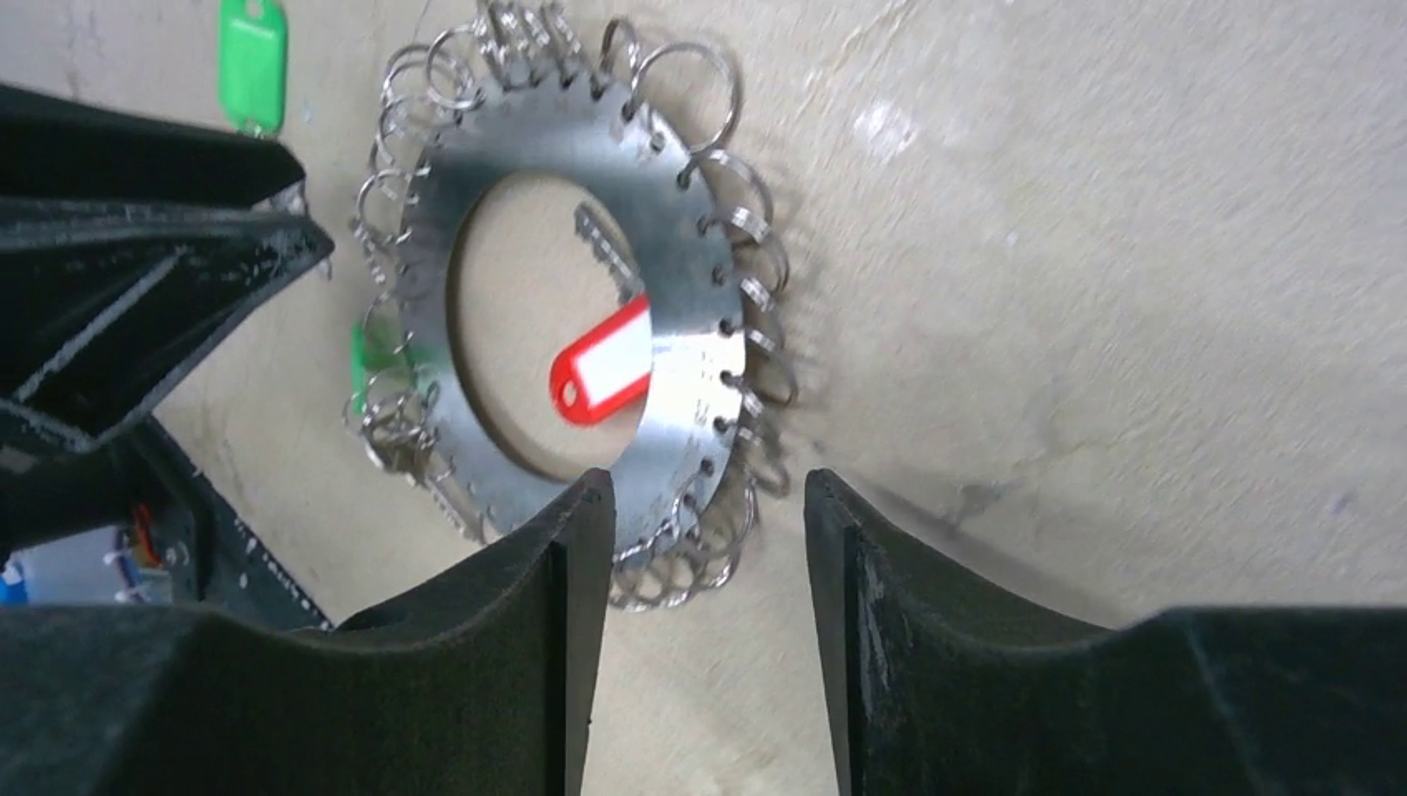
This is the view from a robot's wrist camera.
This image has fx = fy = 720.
Q1. If someone meant to list the red-tagged key seen at (598, 377) and the green tag seen at (251, 111) from left to right but mistakenly went right to left, which would they name first, the green tag seen at (251, 111) or the red-tagged key seen at (598, 377)?
A1. the red-tagged key

Q2. Would the green tag seen at (251, 111) have to shift left in the image to move horizontally toward the red-tagged key seen at (598, 377)?
A2. no

Q3. Cropping in from just one edge, from which edge, top or bottom, would the green tag seen at (251, 111) survive longer than the red-tagged key seen at (598, 377)?
A3. bottom

